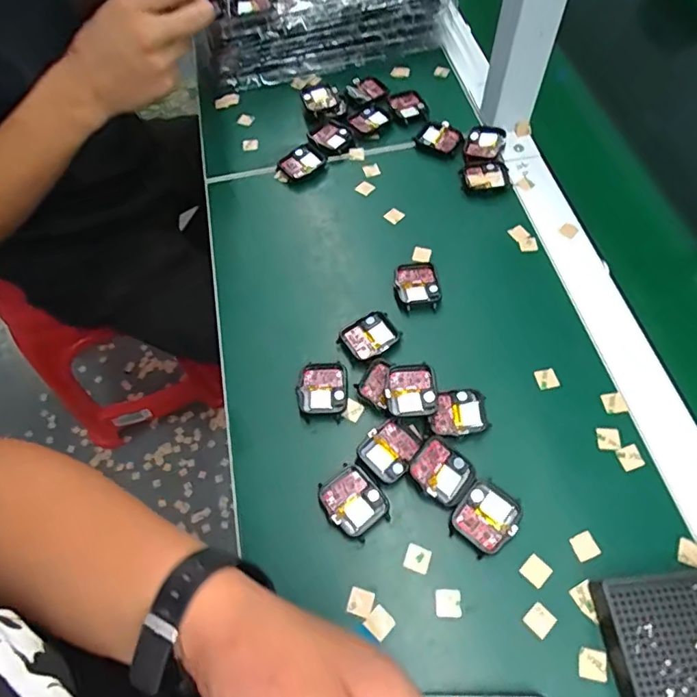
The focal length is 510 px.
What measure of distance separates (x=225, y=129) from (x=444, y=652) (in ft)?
1.790

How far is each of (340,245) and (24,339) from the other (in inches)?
25.79

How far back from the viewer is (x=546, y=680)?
0.998ft

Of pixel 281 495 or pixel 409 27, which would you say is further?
pixel 409 27

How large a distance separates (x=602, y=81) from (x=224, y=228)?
1.351m

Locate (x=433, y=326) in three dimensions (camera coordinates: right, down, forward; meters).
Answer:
(0.071, -0.019, 0.428)

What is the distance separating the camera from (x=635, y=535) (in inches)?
13.39

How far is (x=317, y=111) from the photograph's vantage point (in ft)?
1.822

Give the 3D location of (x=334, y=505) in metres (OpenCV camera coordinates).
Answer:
(-0.010, 0.109, 0.355)

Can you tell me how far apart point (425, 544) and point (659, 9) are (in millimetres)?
1456

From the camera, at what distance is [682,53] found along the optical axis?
4.239ft

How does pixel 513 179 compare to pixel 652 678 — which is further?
pixel 513 179

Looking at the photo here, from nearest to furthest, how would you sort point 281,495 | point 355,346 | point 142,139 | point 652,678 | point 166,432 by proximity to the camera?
point 652,678 < point 281,495 < point 355,346 < point 142,139 < point 166,432

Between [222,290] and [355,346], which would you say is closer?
[355,346]

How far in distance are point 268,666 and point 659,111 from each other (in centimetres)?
169.0

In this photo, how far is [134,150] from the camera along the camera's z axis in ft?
2.576

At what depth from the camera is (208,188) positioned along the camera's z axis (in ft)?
1.729

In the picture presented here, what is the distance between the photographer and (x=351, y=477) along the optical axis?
1.185ft

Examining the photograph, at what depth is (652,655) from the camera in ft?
0.971

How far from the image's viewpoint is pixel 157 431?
1.179 metres

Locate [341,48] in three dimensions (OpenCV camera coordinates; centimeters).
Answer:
(-0.7, -34.2, 58.2)

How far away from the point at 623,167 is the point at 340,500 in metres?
0.552

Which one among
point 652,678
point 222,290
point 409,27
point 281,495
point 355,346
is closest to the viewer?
point 652,678
